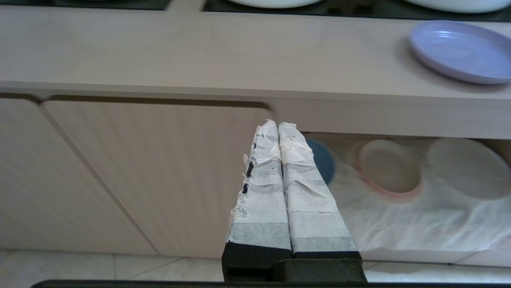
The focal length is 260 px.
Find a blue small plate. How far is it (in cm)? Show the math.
Pixel: (323, 160)
Edges: (315, 141), (332, 179)
Size in pixels = sqrt((332 - 315)**2 + (179 - 141)**2) = 42 px
Real size ~ 13.9 cm
Depth = focal length * real size / size in pixels = 260 * 13.9 / 42 = 86.0 cm
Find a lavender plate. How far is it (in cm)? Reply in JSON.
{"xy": [464, 50], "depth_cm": 49.9}
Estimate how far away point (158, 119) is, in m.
0.471
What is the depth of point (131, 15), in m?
0.575
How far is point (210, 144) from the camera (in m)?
0.517
